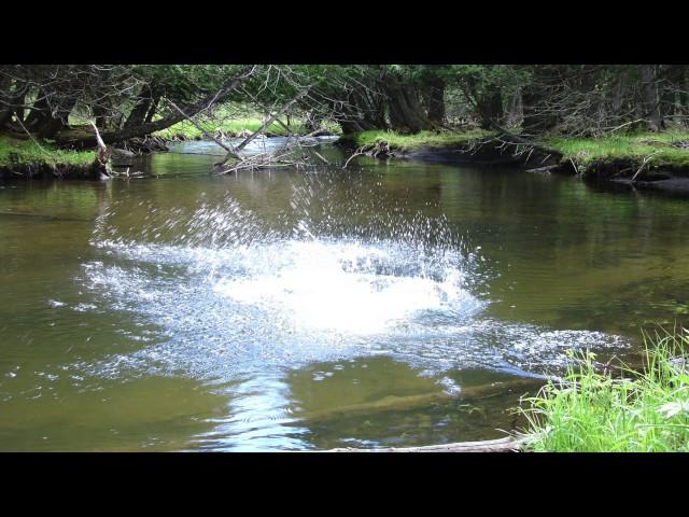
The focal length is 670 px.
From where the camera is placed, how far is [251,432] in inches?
205

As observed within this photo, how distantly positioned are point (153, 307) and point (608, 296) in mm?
5837

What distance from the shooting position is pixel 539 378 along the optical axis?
6137 mm

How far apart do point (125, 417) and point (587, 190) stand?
16.7 m

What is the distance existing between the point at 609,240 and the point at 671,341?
5.52 meters

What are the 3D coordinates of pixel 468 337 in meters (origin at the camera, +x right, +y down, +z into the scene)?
(1.36, 0.86, 7.32)

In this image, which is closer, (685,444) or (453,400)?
(685,444)

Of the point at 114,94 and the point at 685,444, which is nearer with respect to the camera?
the point at 685,444

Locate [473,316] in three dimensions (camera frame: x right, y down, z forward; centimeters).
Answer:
(155, 69, 809)

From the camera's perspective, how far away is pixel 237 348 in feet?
23.1

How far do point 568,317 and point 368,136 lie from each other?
28.1 metres

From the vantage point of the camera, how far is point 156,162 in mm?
27266

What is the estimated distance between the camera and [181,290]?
909cm

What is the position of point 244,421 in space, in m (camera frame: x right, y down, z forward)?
(-0.80, 1.31, 5.40)

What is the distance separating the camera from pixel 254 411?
5598 mm

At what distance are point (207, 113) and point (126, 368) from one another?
14664 millimetres

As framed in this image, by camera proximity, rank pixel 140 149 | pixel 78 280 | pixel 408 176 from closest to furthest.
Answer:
1. pixel 78 280
2. pixel 408 176
3. pixel 140 149

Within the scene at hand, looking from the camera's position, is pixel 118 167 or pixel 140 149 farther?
pixel 140 149

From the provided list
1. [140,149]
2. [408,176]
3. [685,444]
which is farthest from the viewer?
[140,149]

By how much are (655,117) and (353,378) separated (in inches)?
797

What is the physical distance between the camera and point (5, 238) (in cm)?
1199

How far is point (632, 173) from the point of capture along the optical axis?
19.9 metres

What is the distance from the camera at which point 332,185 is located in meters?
20.5
